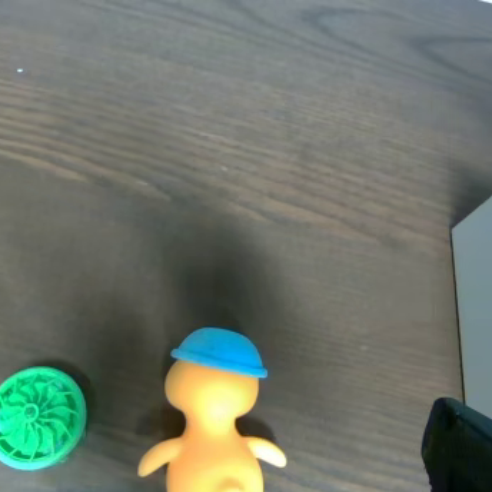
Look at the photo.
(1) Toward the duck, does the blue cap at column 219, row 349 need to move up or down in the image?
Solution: down
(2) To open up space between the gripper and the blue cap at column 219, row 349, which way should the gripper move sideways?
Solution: left
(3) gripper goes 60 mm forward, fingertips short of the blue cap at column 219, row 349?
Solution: Yes.
